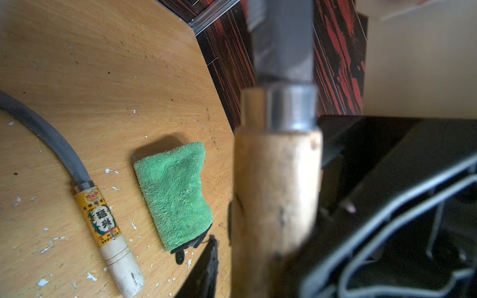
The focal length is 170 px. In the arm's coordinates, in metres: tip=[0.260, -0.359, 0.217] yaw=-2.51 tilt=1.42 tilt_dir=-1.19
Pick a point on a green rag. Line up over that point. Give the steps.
Green rag: at (168, 172)
Going straight down, the gripper lands at: (69, 286)
Error right in the picture ≈ 0.024 m
Error up in the picture ≈ 0.132 m
Picture right, in the arm's axes = (cos(yaw), sin(yaw)) = (cos(-2.51), sin(-2.51)) = (-0.807, -0.590)
Picture up, in the arm's axes = (-sin(yaw), cos(yaw)) = (0.590, -0.807)
Move = error right × picture right + error up × picture up = 0.024 × (-0.807, -0.590) + 0.132 × (0.590, -0.807) = (0.059, -0.121) m
New position = tip + move = (0.260, -0.359) + (0.059, -0.121) = (0.319, -0.480) m
Length of the move = √(0.059² + (-0.121)²) = 0.135 m
Lined up to begin with (within 0.02 m)? 0.135 ≥ 0.02, so no
